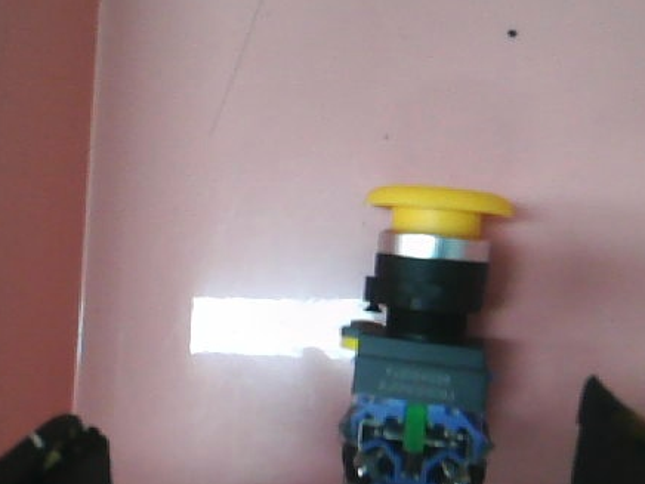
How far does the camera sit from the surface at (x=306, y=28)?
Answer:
Approximately 22.5cm.
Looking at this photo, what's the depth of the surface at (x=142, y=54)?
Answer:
Somewhere near 23.2cm.
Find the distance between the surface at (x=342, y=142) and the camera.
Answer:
21.9cm from the camera.
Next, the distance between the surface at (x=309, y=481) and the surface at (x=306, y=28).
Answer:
I get 13.5cm.
